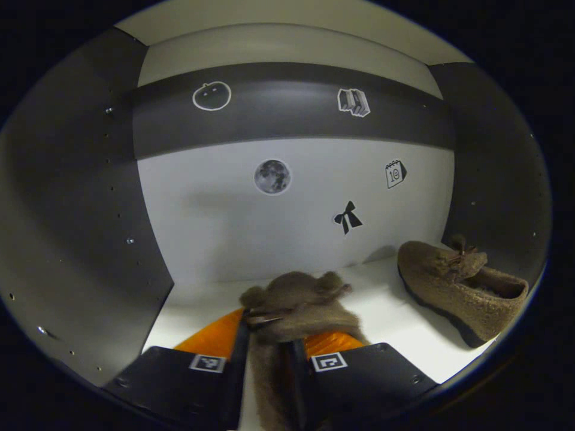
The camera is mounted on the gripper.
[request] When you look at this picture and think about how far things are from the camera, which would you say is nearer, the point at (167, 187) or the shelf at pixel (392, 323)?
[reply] the shelf at pixel (392, 323)
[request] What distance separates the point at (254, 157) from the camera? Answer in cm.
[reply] about 19.6 cm
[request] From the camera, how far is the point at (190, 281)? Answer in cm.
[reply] about 24.2 cm
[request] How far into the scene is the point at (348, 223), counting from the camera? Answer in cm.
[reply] about 23.9 cm
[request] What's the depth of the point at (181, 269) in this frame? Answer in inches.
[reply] about 9.2 in
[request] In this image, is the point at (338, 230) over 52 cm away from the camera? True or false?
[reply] false
